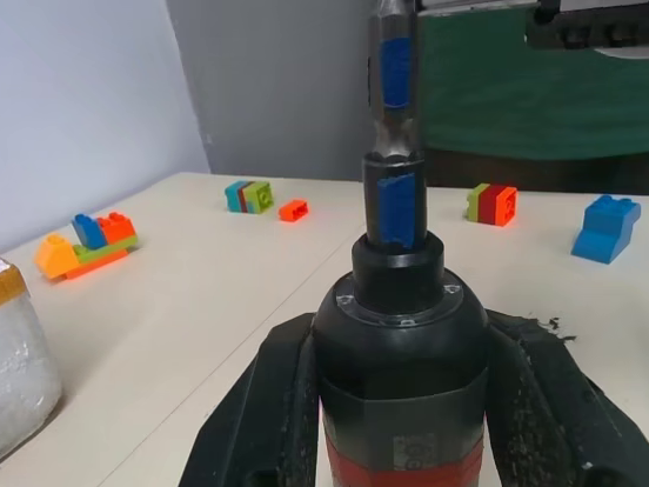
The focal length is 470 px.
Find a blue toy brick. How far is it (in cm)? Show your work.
Location: (88, 229)
Opposite edges: (80, 214), (97, 248)
Size in the image = √((97 − 80)² + (248 − 214)²) = 38 px
Actual size ≈ 3.8 cm
Depth = focal length × actual size ÷ size in the image = 470 × 3.8 ÷ 38 = 47.0 cm
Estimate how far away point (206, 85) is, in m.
0.765
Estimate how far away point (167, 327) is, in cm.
36.6
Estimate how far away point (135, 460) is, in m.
0.254
